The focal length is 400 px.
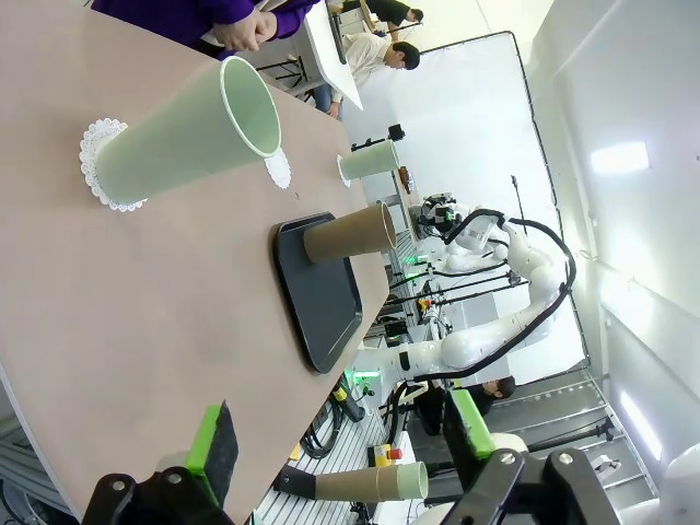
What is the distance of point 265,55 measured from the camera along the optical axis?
2.449 meters

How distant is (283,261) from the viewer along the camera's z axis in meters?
0.656

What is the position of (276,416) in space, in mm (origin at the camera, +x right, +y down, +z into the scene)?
(-91, 195, 504)

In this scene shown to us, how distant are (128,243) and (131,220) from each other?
0.026 meters

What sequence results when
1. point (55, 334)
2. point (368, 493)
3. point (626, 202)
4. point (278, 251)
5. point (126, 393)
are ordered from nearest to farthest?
1. point (55, 334)
2. point (126, 393)
3. point (278, 251)
4. point (368, 493)
5. point (626, 202)

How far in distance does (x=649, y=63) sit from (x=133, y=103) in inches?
125.91

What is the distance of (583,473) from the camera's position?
82 millimetres

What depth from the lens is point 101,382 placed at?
264 millimetres

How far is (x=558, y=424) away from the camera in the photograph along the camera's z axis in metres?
3.448

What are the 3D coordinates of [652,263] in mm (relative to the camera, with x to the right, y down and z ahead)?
(2599, -64, 2630)

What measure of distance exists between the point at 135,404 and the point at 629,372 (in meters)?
4.401

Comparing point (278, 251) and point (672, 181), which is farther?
point (672, 181)

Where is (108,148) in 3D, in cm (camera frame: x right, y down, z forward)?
(-20.8, -10.9, 29.8)

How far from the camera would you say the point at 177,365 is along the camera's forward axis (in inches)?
14.09

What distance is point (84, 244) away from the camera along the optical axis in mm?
283

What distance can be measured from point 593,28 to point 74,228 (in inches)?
150.78

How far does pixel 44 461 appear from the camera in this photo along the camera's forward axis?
19.4cm

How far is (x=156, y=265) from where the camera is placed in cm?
36.6

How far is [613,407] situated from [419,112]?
3.823m

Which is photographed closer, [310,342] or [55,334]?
[55,334]

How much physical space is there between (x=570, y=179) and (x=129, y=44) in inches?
173.13

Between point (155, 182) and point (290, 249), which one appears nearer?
point (155, 182)

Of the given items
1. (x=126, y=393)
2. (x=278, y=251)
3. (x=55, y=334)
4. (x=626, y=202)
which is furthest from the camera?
(x=626, y=202)
